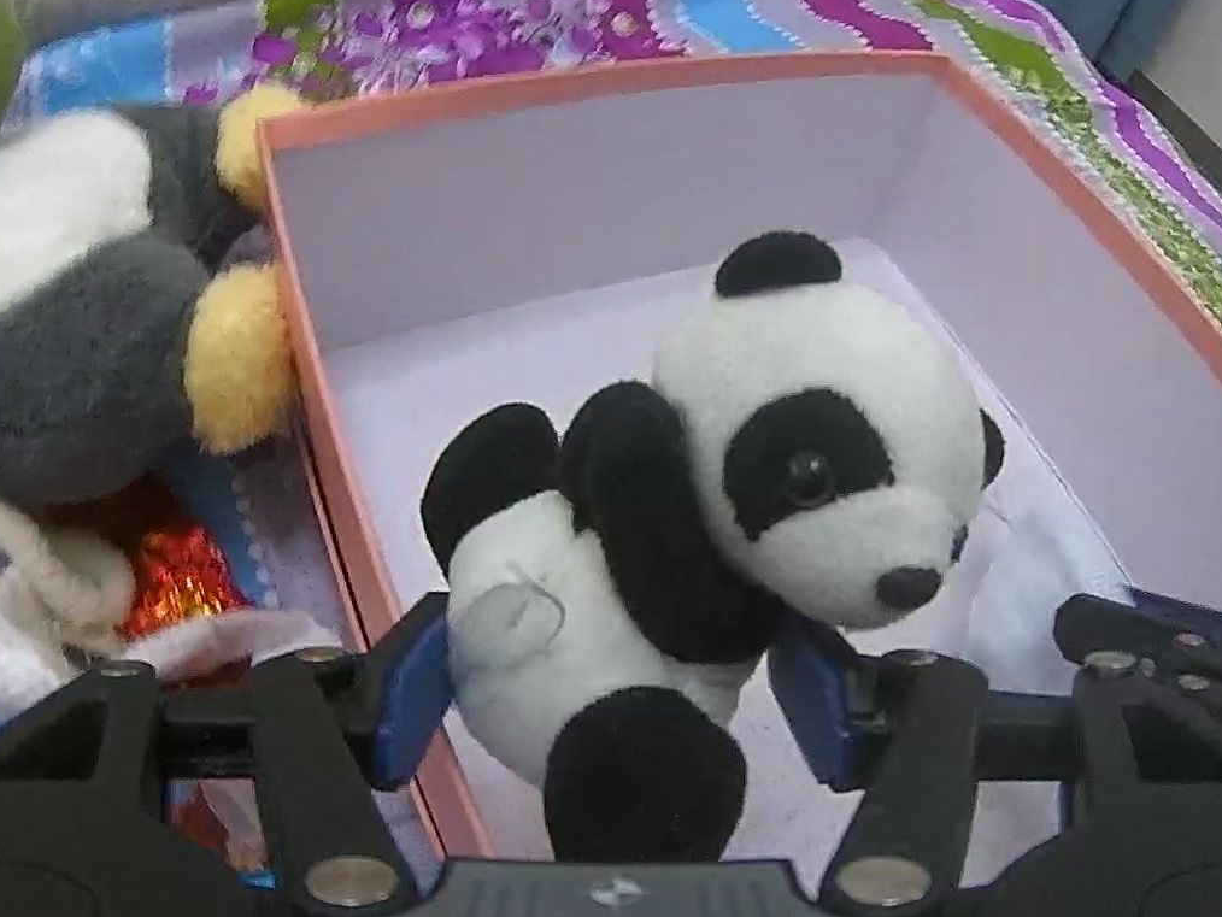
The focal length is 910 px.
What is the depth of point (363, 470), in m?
0.335
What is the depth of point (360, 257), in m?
0.333
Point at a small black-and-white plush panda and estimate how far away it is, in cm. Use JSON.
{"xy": [805, 459], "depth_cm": 11.3}
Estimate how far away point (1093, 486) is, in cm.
36.6
